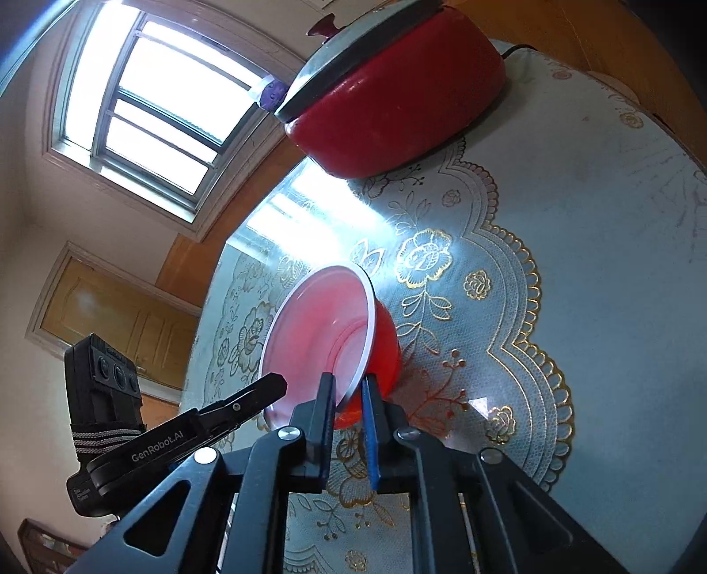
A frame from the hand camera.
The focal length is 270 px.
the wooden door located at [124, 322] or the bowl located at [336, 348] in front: the bowl
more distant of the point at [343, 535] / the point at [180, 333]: the point at [180, 333]
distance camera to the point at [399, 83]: 19 cm
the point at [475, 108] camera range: 20 cm
